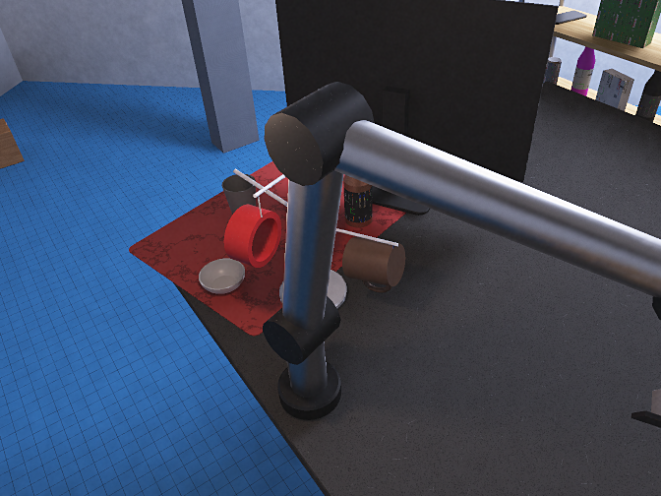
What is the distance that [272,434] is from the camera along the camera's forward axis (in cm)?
198.3

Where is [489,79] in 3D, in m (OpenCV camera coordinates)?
(0.330, -0.350, 1.169)

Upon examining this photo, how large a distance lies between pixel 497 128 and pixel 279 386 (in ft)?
2.35

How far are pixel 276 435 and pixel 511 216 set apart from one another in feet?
5.19

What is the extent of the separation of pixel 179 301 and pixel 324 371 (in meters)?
1.71

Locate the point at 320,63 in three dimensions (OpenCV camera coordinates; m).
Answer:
(-0.024, -0.437, 1.342)

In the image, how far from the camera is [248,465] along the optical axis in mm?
1898

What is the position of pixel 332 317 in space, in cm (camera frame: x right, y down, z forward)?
(0.4, 10.7, 87.0)

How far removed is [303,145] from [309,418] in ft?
1.77

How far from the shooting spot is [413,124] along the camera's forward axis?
1319mm

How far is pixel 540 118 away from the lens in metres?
1.72

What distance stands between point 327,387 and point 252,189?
0.56m

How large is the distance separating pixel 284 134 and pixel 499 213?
244 millimetres

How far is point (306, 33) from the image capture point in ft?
4.30

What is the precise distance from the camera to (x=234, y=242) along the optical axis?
0.92 metres

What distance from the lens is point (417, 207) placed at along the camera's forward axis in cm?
138.2

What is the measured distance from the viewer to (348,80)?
133.2 centimetres

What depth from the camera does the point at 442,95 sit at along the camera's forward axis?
1242 mm
